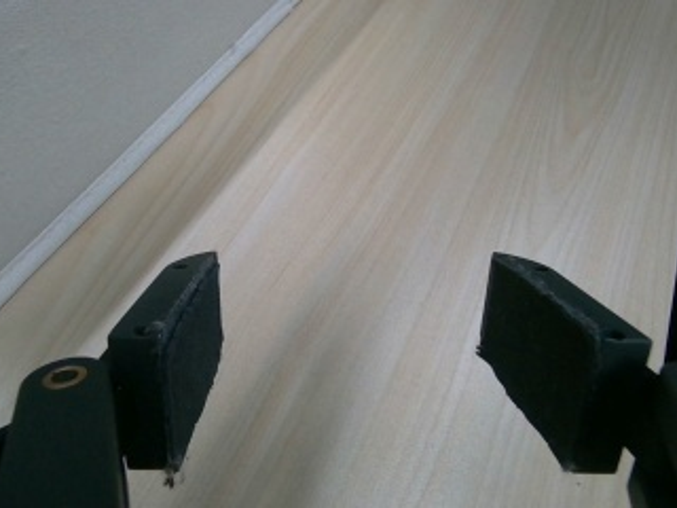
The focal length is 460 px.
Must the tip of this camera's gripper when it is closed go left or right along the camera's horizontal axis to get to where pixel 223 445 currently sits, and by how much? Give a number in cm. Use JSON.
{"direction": "left", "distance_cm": 4.4}

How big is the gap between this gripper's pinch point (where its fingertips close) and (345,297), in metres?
0.079

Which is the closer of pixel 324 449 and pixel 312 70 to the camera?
pixel 324 449

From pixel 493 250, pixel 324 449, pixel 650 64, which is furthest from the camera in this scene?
pixel 650 64

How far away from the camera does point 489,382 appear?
0.189 meters

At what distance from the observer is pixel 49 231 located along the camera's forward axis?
0.169 metres

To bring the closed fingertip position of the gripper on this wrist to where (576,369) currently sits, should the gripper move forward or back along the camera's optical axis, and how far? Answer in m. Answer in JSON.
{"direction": "back", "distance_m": 0.039}

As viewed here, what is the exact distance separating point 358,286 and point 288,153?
0.072 meters

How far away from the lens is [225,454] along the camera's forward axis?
158 mm

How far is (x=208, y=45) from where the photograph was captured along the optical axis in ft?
0.672

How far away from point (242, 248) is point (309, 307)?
0.124 ft

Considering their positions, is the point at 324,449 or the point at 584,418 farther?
the point at 324,449

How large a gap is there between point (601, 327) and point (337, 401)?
0.386 feet

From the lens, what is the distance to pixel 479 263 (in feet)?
0.694

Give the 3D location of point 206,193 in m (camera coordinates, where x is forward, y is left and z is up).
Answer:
(0.199, 0.058, 0.026)

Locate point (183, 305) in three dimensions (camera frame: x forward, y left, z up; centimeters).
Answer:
(7.8, 2.7, -0.9)

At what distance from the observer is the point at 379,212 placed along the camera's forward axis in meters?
0.212

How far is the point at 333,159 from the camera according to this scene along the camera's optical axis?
0.220 metres

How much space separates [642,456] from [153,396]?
0.240 ft

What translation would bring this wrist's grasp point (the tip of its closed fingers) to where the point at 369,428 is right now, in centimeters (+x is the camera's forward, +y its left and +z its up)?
(5.8, -0.8, -5.8)

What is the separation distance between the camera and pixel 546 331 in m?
0.083

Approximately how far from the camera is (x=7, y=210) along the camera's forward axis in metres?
0.145

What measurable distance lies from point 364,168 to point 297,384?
0.106 m

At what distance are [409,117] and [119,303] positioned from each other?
6.52 inches

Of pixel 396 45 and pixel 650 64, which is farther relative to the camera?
pixel 650 64

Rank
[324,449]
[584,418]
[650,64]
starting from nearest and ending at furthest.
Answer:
[584,418] < [324,449] < [650,64]

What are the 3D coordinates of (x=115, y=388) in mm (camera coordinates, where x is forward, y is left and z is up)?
(68, 34, -20)
